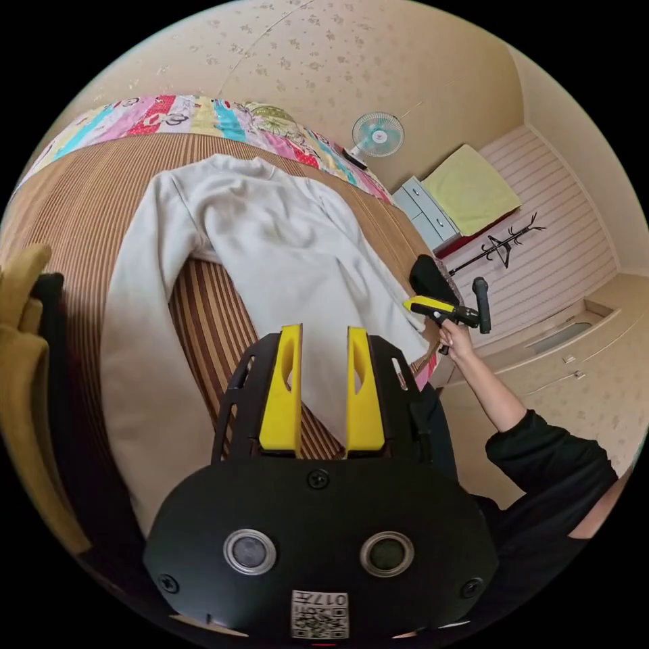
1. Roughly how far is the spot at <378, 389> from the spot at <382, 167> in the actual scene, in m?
roughly 2.507 metres
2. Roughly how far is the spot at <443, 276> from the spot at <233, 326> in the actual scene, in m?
roughly 1.016 metres
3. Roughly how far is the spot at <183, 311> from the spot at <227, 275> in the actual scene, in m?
roughly 0.087 metres
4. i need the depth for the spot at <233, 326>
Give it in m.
roughly 0.236 metres
